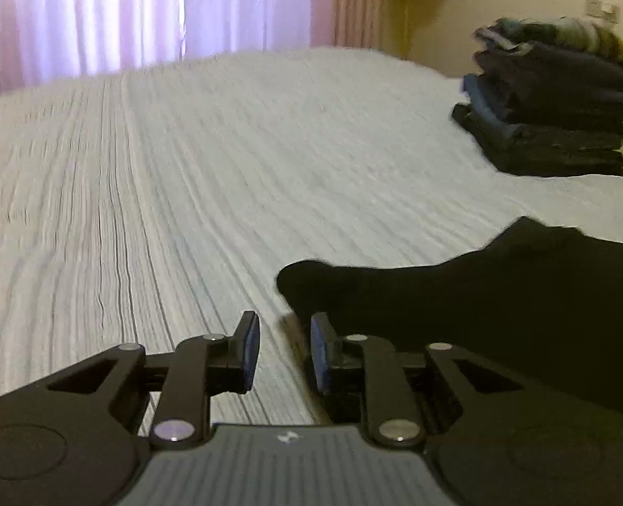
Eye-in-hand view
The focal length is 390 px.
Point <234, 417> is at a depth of 0.155 metres.
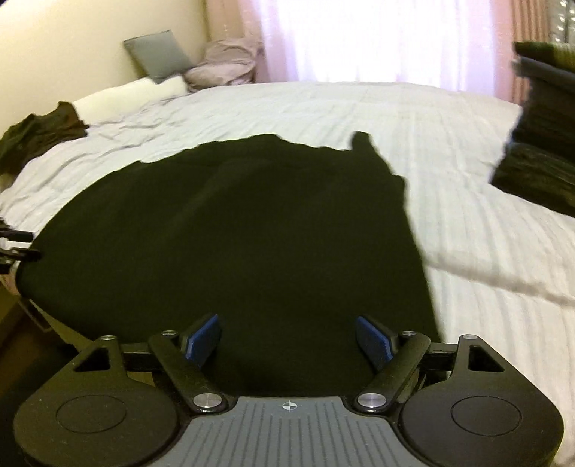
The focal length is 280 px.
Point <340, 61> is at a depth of 1.574 metres.
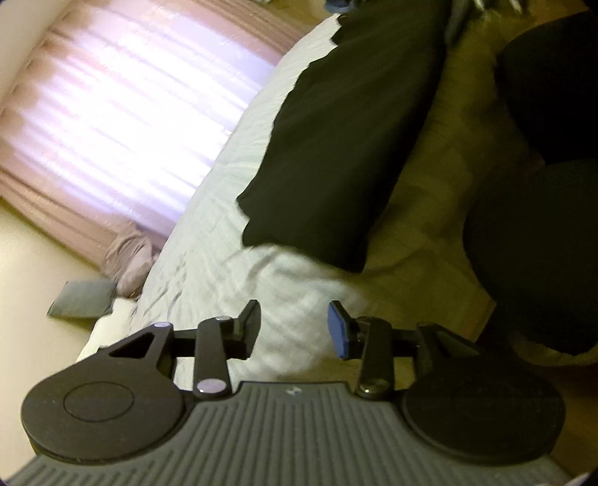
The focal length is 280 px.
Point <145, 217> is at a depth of 1.829 metres.
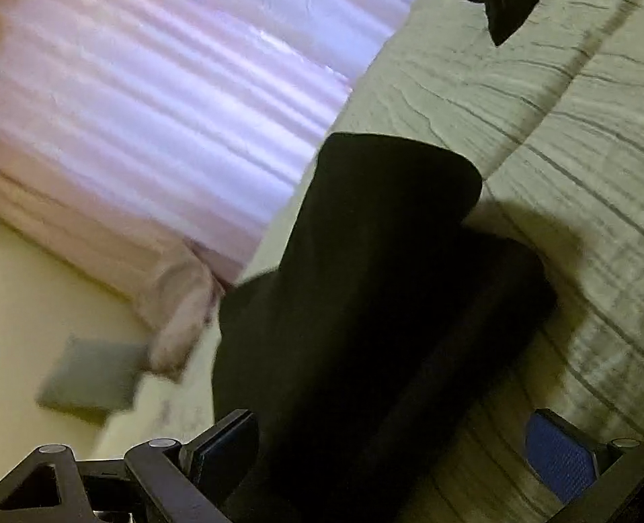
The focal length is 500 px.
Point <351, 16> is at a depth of 1.782 metres.
